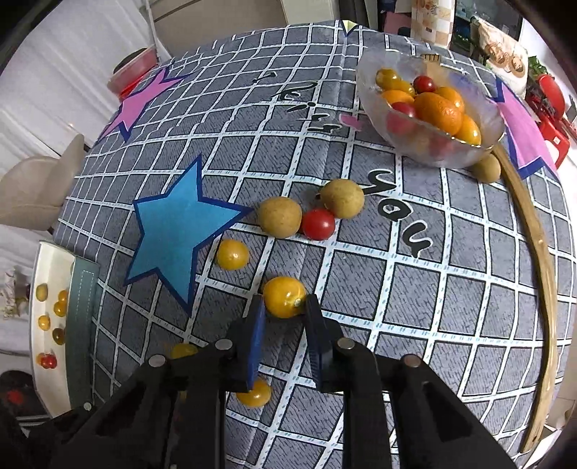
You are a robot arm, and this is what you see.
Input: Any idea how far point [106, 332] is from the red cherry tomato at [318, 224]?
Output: 219 millimetres
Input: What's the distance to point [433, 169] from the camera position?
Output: 136 millimetres
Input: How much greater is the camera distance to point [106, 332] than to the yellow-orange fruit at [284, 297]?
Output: 40 millimetres
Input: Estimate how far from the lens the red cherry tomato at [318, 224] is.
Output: 126 millimetres
